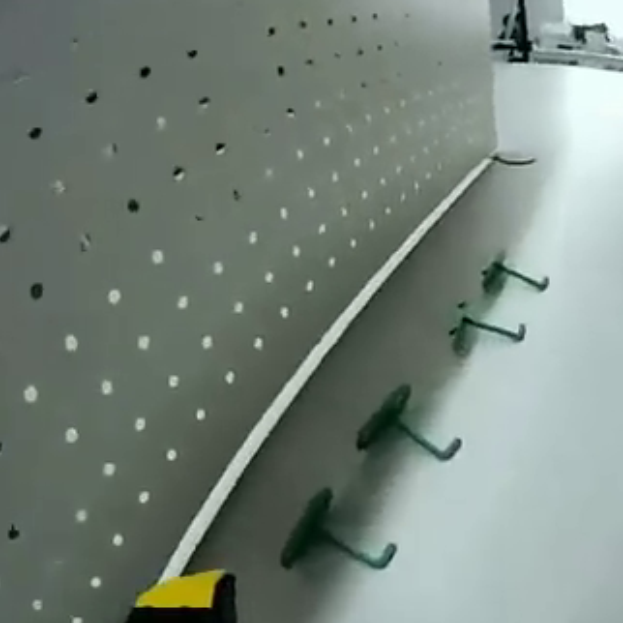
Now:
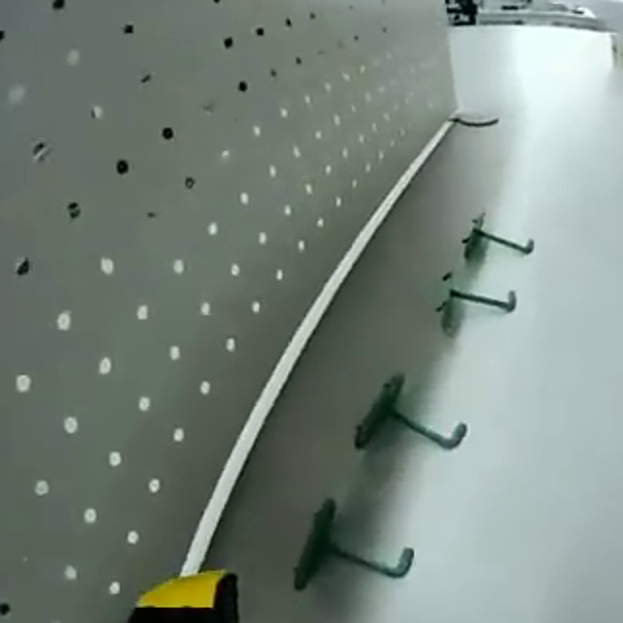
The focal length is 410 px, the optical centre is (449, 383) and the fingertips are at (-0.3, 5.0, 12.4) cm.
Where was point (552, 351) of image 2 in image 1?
[554, 380]
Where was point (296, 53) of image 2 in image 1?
[343, 84]
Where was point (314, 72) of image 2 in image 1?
[357, 103]
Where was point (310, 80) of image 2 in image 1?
[353, 110]
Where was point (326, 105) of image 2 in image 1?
[366, 135]
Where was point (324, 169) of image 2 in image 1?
[360, 194]
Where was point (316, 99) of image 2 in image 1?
[357, 129]
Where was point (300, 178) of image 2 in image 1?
[338, 201]
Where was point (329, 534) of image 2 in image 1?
[321, 522]
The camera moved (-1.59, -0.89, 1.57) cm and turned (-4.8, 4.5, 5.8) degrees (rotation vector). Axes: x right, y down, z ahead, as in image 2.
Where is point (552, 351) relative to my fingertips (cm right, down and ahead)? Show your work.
Same point in image 1: (554, 380)
Lens distortion: small
With the camera's turn undone = (554, 380) rotated by (4.8, -4.5, -5.8) degrees = (518, 337)
Parallax in x = 518 − 552 = -34 px
Pixels from centre = 518 − 449 = 69 px
Depth = (focal length × move right − pixels from centre × move ahead) ÷ parallax = (410 × (-1.59) − 69 × 1.57) ÷ (-34) = (-651.9 − 108.33) ÷ (-34) = -760.23 ÷ (-34) = 22.4 cm
Right of the camera = (x − centre x) × depth ÷ focal length = (552 − 449) × 22.4 ÷ 410 = 5.6 cm
Down from the camera = (y − centre y) × depth ÷ focal length = (351 − 383) × 22.4 ÷ 410 = -1.7 cm
Offset = (right, down, depth) − fingertips = (5.6, -1.7, 22.4) − (-0.3, 5.0, 12.4) = (5.9, -6.7, 10.0) cm
Between the fingers? no
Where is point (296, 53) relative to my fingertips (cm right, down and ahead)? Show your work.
Same point in image 1: (343, 84)
Lens distortion: too large to triangulate
Depth ≈ 16.1 cm
Right of the camera ≈ -8.5 cm
Down from the camera ≈ -18.5 cm
Offset = (right, down, depth) − fingertips = (-8.5, -18.5, 16.1) − (-0.3, 5.0, 12.4) = (-8.2, -23.5, 3.7) cm
Between the fingers? no
